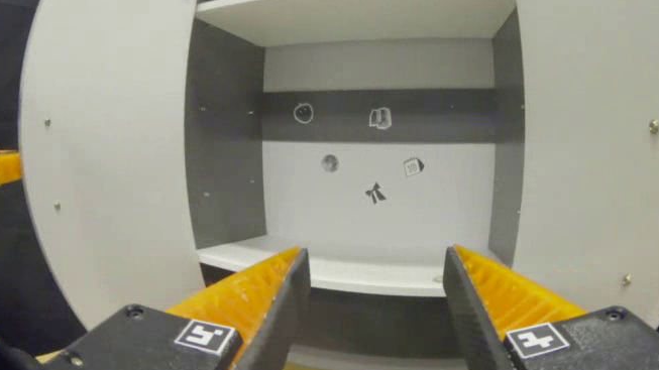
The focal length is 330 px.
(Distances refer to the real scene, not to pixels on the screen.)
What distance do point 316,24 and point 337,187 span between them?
33.8cm

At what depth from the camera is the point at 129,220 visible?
35.0 cm

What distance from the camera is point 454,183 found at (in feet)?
1.829

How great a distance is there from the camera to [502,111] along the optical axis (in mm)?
449

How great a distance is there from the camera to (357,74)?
0.560 metres

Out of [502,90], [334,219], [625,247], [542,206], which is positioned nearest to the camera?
[625,247]

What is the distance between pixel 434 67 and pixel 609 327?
1.817ft

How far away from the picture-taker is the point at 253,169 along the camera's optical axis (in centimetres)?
62.4

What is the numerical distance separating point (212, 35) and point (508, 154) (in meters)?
0.499

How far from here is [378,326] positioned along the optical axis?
538 mm

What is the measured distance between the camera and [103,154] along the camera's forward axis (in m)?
0.306

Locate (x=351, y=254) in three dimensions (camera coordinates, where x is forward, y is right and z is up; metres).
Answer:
(0.576, 0.037, -0.145)

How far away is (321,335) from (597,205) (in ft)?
1.808

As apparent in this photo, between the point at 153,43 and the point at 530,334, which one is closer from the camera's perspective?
the point at 530,334

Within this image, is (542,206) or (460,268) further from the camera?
(542,206)

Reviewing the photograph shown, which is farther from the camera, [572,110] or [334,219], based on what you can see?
[334,219]

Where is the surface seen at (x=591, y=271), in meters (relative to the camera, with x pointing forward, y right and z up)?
(0.151, 0.161, -0.075)

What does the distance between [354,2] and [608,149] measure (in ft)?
1.160

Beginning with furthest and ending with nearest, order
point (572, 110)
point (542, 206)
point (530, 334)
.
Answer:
point (542, 206) > point (572, 110) > point (530, 334)

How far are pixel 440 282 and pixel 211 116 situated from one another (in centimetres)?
43.7

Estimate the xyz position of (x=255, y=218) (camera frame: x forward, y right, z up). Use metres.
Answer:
(0.646, -0.150, -0.080)

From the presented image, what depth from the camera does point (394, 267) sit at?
0.492 m

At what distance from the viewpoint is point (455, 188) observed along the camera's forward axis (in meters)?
0.558
